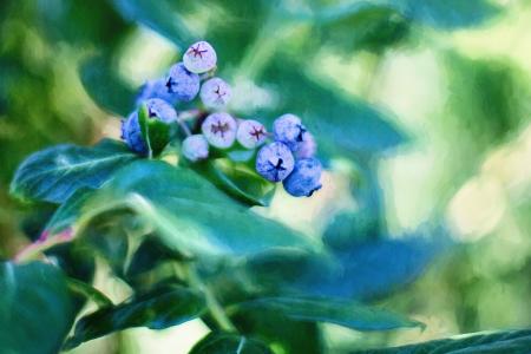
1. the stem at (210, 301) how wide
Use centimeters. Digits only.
0.3
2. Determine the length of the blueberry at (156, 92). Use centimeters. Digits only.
1.2
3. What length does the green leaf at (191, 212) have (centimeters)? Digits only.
7.1
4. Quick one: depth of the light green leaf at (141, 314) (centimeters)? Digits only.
48.8
